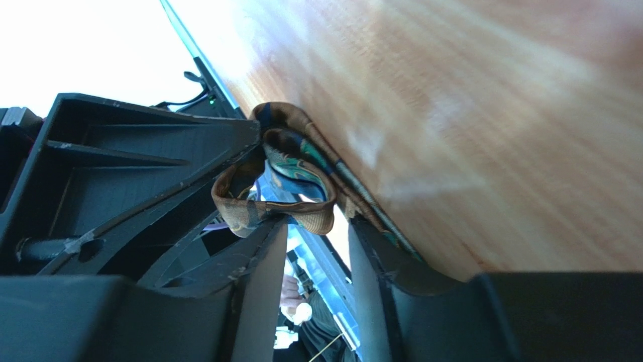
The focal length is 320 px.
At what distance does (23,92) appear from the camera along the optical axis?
587 millimetres

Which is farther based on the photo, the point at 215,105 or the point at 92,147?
the point at 215,105

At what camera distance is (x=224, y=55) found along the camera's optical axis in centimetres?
28.7

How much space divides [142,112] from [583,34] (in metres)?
0.148

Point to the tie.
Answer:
(294,170)

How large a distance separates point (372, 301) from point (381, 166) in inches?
1.81

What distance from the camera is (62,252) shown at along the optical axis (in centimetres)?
10.5

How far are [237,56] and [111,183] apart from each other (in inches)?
5.61

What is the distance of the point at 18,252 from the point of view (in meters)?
0.106

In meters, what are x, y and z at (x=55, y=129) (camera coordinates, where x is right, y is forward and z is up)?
(-0.102, 0.125, 0.020)

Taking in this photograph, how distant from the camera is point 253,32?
0.544 ft

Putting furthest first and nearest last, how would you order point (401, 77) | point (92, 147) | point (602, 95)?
point (92, 147)
point (401, 77)
point (602, 95)

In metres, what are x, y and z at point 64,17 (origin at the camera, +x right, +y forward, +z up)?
(-0.438, 0.554, 0.280)

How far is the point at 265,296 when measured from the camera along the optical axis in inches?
4.05

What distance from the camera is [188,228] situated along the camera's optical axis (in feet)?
0.511

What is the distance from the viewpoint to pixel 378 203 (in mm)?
132

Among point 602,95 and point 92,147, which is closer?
point 602,95

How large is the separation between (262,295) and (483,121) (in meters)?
0.075
